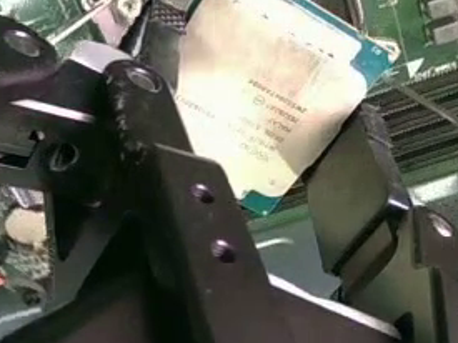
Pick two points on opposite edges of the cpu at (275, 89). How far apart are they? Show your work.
Physical size ≈ 4.5 cm
Edges: (187, 16), (333, 137)
Apparent size = √((333 - 187)² + (137 - 16)²) = 190 px
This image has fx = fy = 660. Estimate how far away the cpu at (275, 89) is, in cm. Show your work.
Distance = focal length · physical size / apparent size = 660 · 4.5 / 190 = 15.6 cm
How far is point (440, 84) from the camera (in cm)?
25.6
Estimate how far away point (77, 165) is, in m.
0.108
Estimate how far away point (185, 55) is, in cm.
14.6
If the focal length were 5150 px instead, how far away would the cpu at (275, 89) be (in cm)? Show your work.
Distance = focal length · physical size / apparent size = 5150 · 4.5 / 190 = 122.0 cm
